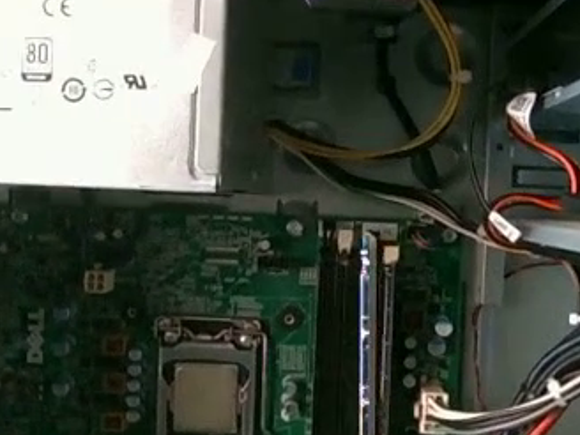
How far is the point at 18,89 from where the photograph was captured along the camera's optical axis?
19.5 cm

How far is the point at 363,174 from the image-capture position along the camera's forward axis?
1.102 ft

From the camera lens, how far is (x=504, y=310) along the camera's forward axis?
34.1cm

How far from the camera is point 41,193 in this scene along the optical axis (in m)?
0.344

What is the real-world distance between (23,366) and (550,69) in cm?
27.3

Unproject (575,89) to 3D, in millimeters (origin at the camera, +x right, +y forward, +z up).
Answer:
(96, 231, 43)

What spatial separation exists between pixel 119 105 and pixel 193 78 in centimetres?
2.2

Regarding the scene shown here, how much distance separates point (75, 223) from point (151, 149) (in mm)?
162

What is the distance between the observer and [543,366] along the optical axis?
0.927 feet

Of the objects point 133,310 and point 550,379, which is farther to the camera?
point 133,310

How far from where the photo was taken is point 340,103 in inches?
13.44

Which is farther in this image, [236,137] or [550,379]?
[550,379]

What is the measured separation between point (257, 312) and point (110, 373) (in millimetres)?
74

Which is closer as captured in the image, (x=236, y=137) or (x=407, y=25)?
(x=236, y=137)

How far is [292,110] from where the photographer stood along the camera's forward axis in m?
0.343

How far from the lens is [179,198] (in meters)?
0.341

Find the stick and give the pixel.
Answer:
(366, 358)

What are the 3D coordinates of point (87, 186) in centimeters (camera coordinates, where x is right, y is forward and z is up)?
(-5.5, 19.6, 0.9)
